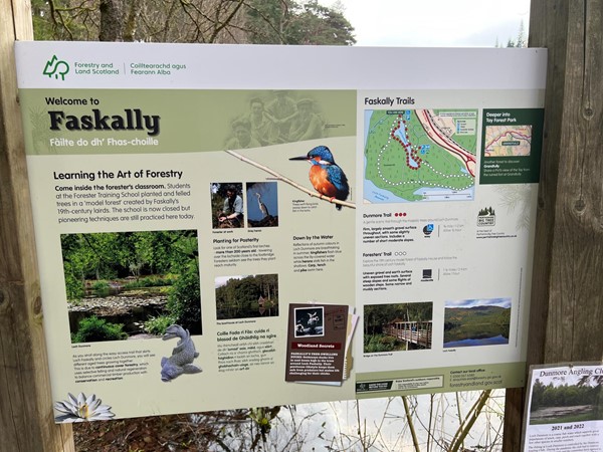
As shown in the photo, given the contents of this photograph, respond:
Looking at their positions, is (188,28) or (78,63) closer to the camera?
(78,63)

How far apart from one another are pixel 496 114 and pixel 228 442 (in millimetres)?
2727

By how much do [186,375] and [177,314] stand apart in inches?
8.4

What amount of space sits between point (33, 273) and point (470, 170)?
4.71ft

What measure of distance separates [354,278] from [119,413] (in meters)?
0.92

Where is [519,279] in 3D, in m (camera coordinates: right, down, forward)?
(0.78, 0.19, 1.61)

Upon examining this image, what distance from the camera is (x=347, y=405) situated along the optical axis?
320 cm

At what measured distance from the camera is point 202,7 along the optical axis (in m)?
4.11

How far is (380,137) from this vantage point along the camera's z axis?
146cm

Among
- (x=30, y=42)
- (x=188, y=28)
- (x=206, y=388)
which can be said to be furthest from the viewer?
(x=188, y=28)

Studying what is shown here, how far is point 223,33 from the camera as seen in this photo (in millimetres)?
4426

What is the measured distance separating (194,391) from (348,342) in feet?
1.82

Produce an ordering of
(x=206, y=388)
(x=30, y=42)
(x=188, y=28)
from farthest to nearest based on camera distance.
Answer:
1. (x=188, y=28)
2. (x=206, y=388)
3. (x=30, y=42)

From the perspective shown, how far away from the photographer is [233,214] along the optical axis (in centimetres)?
144

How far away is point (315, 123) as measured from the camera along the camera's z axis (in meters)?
1.43

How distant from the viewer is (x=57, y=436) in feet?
4.89

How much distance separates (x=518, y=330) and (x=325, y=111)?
1.06 meters

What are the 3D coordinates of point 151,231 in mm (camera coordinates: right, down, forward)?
(-477, 18, 1421)

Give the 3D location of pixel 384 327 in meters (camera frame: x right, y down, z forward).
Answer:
(0.29, 0.36, 1.58)

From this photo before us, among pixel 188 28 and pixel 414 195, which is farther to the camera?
pixel 188 28

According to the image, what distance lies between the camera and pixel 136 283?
57.9 inches

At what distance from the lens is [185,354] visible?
151 cm

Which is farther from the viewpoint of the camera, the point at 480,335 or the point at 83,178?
the point at 480,335
